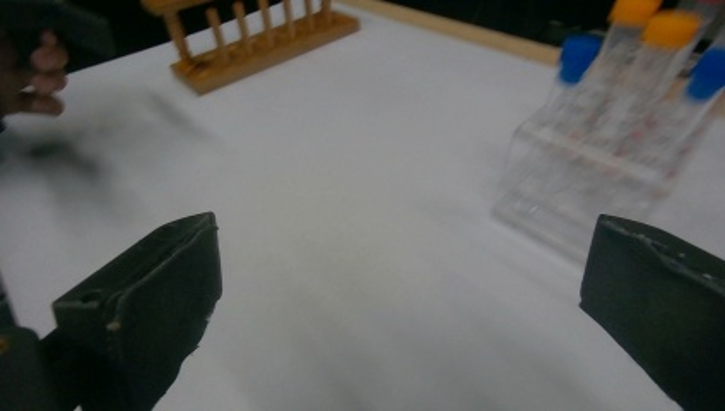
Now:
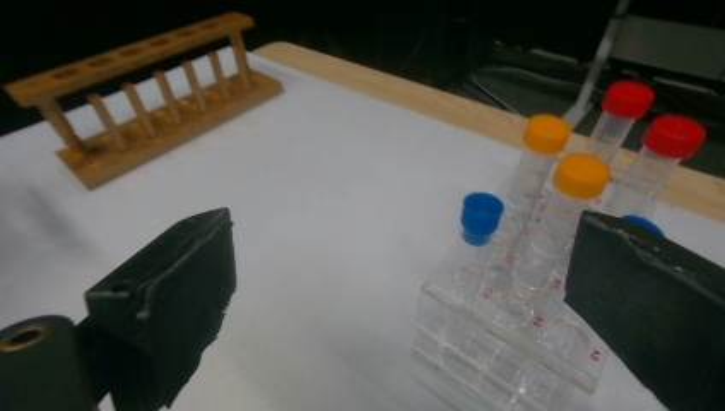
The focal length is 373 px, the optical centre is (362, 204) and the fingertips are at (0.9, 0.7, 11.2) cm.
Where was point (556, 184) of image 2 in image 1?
[645, 40]
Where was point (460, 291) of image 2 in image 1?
[552, 130]
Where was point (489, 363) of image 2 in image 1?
[572, 201]
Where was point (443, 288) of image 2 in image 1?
[537, 128]
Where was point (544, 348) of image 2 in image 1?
[630, 162]
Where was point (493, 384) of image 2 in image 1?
[574, 224]
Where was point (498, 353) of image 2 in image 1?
[581, 188]
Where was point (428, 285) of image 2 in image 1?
[523, 125]
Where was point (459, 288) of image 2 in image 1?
[550, 128]
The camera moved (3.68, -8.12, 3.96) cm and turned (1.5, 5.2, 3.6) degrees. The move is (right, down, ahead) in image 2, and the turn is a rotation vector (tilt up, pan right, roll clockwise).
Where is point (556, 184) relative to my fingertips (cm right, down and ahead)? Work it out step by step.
In image 1: (645, 40)
Lens distortion: small
Corrected for the turn = (645, 40) rotated by (-1.5, -5.2, -3.6) degrees = (583, 46)
Parallax in y = 46 - 184 = -138 px
Pixels from centre = 46 - 204 = -158 px
Depth = (focal length * move down - pixels from centre * move ahead) / parallax = (373 * (-8.12) - (-158) * 3.96) / (-138) = (-3028.76 - (-625.68)) / (-138) = -2403.08 / (-138) = 17.4 cm
Right of the camera = (x - centre x) * depth / focal length = (556 - 362) * 17.4 / 373 = 9.0 cm
Down from the camera = (y - centre y) * depth / focal length = (184 - 204) * 17.4 / 373 = -0.9 cm
Offset = (right, down, depth) - fingertips = (9.0, -0.9, 17.4) - (0.9, 0.7, 11.2) = (8.1, -1.6, 6.2) cm
Is that point where the fingertips would close? no
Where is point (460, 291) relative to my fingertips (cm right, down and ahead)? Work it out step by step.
In image 1: (552, 130)
Lens distortion: small
Corrected for the turn = (552, 130) rotated by (-1.5, -5.2, -3.6) degrees = (506, 133)
Parallax in y = 133 - 291 = -158 px
Pixels from centre = 133 - 204 = -71 px
Depth = (focal length * move down - pixels from centre * move ahead) / parallax = (373 * (-8.12) - (-71) * 3.96) / (-158) = (-3028.76 - (-281.16)) / (-158) = -2747.6 / (-158) = 17.4 cm
Right of the camera = (x - centre x) * depth / focal length = (460 - 362) * 17.4 / 373 = 4.6 cm
Down from the camera = (y - centre y) * depth / focal length = (291 - 204) * 17.4 / 373 = 4.1 cm
Offset = (right, down, depth) - fingertips = (4.6, 4.1, 17.4) - (0.9, 0.7, 11.2) = (3.7, 3.4, 6.2) cm
Is that point where the fingertips would close? no
